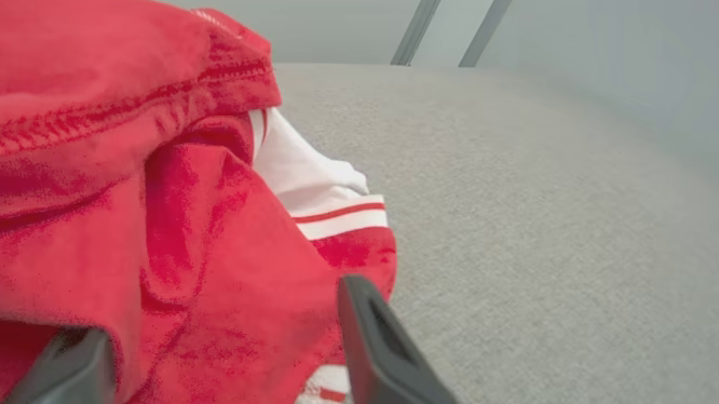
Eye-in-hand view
Depth to the spot at pixel x=186, y=202, please. Give it in metres. Leave out the unit.

0.127

If you measured from the camera, would the spot at pixel x=56, y=37 or the spot at pixel x=523, y=14 be closer?

spot at pixel x=56, y=37

How much distance lies between the spot at pixel x=56, y=37 and the spot at pixel x=674, y=53, point to point? Give it in metres. Leave out the unit.

0.926

The spot at pixel x=511, y=16 — depth? Give it in metres. Leave out the unit.

1.021

Report the point-to-point distance between the spot at pixel x=256, y=315 and the spot at pixel x=523, y=14. Give it in metres. Leave out the unit.

0.980

how far is the spot at pixel x=511, y=16 from the spot at pixel x=704, y=244 in real life
Give it in metres. Leave out the unit.

0.666

Depth estimate for the spot at pixel x=256, y=315, please. Give it in metres. Leave out the unit.

0.139

Give me the depth of the spot at pixel x=674, y=53. Give it in metres. Leave out the unit.

0.867

